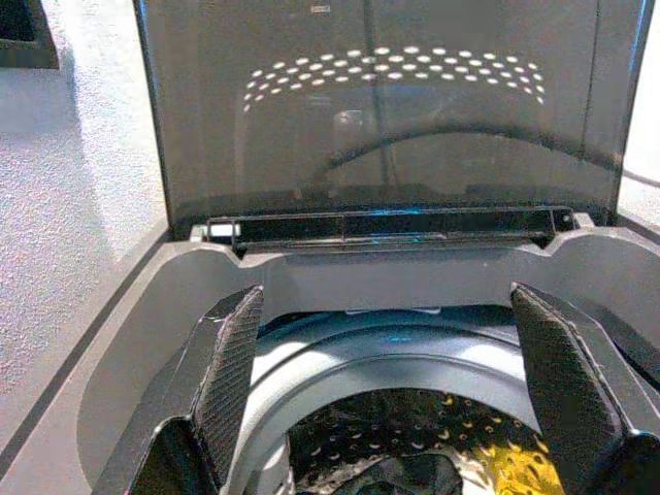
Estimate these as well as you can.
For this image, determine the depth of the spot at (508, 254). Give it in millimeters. 388 mm
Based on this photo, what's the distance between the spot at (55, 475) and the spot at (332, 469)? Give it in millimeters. 473 mm
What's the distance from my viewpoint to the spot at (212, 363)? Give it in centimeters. 7.6 cm
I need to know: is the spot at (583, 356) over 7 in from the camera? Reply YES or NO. NO
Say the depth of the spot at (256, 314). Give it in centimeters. 10.4 cm
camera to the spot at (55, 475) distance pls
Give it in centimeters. 17.6 cm
